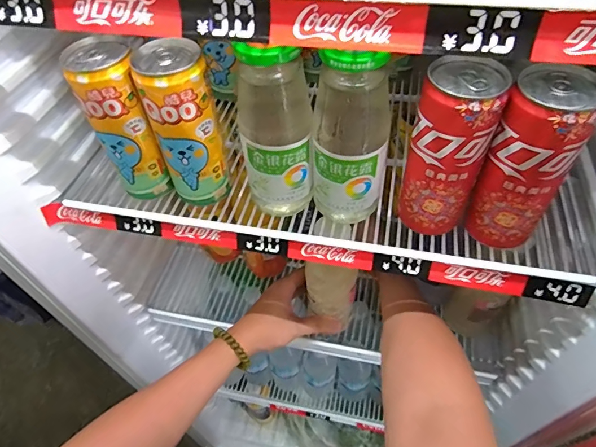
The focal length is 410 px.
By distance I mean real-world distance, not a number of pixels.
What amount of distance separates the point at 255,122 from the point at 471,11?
0.175m

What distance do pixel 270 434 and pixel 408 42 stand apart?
3.725 feet

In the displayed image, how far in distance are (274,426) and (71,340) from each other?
1.075 meters

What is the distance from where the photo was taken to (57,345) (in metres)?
1.730

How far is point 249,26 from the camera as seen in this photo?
8.53 inches

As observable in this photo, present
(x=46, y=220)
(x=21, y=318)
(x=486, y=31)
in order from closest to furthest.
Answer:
(x=486, y=31) → (x=46, y=220) → (x=21, y=318)

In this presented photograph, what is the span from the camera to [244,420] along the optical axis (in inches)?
45.07

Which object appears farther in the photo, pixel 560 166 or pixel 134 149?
pixel 134 149

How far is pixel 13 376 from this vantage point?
5.427ft

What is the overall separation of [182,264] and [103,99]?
418 mm

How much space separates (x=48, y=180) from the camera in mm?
411

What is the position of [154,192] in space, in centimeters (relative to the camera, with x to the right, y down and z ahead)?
(-14.3, -3.1, 41.3)

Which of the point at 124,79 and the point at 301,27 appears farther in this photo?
the point at 124,79

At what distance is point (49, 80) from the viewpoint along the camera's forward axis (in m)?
0.394

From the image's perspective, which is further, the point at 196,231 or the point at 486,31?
the point at 196,231

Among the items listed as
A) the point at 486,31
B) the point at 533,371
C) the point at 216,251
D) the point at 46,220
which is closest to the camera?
the point at 486,31

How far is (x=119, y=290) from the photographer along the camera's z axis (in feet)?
1.820

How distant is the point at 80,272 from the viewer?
49.2cm

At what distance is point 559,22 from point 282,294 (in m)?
0.424

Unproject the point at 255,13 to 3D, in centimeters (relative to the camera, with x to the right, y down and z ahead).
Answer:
(-2.2, -10.7, 21.2)

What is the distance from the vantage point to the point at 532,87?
273mm

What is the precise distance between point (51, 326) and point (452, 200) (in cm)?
190.5

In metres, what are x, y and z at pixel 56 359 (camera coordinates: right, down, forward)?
(-0.986, 0.556, 1.687)
